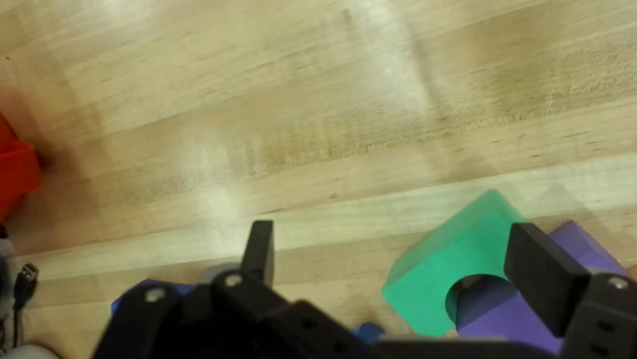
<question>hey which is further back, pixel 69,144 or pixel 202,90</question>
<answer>pixel 69,144</answer>
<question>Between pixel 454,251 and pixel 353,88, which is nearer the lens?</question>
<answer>pixel 454,251</answer>
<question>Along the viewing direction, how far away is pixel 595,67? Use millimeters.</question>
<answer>203</answer>
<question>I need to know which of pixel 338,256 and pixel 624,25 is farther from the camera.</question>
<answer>pixel 338,256</answer>
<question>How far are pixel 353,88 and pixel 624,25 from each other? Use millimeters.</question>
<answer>128</answer>
